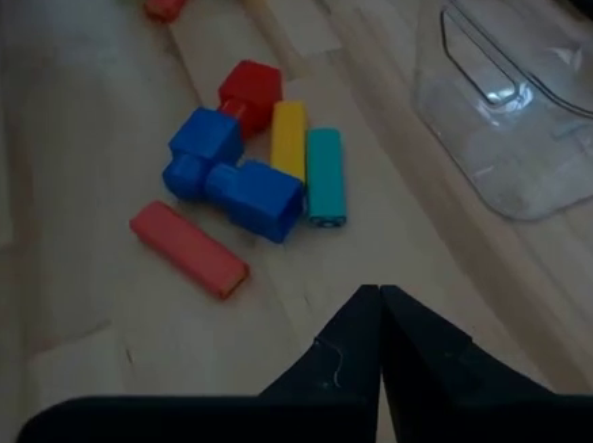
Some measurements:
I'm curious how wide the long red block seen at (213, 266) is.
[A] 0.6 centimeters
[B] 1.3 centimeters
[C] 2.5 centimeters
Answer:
[C]
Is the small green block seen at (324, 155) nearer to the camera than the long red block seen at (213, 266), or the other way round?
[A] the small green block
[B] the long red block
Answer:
[B]
